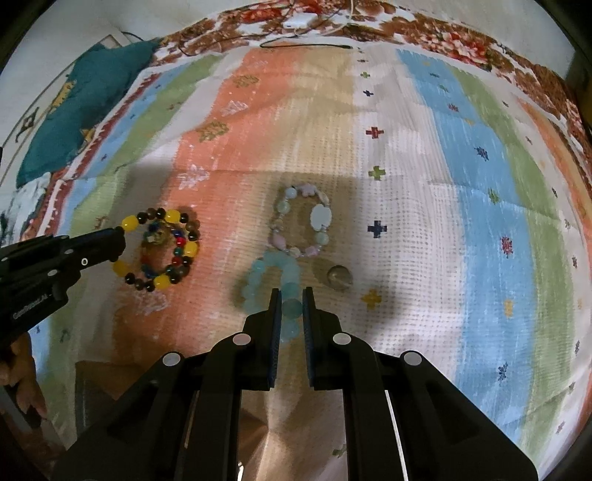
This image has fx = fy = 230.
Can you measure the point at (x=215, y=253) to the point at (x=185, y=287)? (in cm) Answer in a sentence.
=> It comes to 4 cm.
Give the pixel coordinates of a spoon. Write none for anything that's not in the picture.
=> none
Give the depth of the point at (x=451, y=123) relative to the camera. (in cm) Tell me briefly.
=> Maybe 21 cm.
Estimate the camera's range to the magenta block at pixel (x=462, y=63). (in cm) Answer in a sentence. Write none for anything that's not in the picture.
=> none
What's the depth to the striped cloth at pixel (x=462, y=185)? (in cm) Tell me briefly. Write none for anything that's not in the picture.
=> About 18 cm.
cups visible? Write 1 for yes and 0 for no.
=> 0
